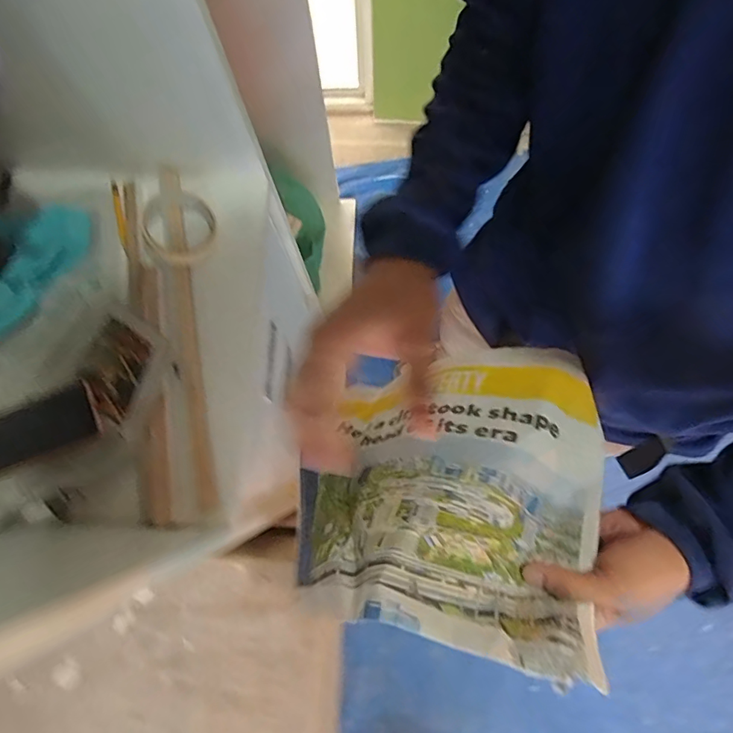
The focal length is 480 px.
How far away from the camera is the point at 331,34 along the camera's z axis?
1.442 meters

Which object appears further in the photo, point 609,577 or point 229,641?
point 229,641

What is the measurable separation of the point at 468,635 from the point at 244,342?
476 mm

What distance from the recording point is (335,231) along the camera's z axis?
1.606 meters

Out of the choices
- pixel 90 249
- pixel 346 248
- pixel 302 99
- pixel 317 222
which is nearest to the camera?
pixel 90 249

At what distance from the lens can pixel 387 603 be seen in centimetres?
29.0

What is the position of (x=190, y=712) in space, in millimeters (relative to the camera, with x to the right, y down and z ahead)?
(-242, 475, 660)

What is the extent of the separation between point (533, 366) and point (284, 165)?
0.914 m

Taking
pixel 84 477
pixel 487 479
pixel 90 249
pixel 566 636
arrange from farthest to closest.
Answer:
pixel 90 249 → pixel 84 477 → pixel 487 479 → pixel 566 636

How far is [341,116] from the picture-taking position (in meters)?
1.661

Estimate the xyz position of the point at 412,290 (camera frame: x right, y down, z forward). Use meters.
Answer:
(0.029, -0.048, 0.308)

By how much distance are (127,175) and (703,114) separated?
0.684 meters

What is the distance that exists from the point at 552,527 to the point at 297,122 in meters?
1.060

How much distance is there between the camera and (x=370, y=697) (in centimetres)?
136.4

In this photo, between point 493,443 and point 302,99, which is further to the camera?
point 302,99

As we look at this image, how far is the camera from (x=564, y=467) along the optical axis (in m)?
0.382

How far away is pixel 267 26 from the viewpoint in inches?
32.94

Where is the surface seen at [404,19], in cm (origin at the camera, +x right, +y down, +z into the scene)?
(11.4, -105.3, 145.9)

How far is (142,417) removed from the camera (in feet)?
1.849

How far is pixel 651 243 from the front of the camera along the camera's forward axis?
0.297 metres

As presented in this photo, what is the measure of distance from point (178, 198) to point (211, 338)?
0.190 m

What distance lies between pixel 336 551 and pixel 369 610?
6.3 centimetres

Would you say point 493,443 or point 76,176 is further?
point 76,176
